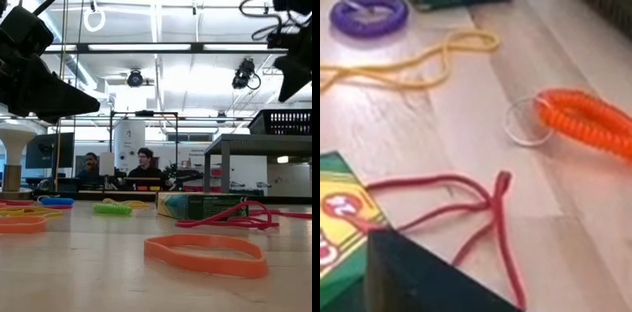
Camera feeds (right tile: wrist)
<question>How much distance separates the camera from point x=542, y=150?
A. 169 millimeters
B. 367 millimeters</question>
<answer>B</answer>
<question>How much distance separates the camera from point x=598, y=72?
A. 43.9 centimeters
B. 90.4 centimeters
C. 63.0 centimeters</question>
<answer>A</answer>
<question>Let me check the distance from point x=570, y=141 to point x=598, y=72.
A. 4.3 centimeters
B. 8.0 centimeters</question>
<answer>B</answer>
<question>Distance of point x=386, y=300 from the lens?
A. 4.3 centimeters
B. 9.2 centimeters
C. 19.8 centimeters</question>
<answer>B</answer>
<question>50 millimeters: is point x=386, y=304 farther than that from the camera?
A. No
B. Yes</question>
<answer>B</answer>
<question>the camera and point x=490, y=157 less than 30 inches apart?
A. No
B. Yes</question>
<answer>B</answer>
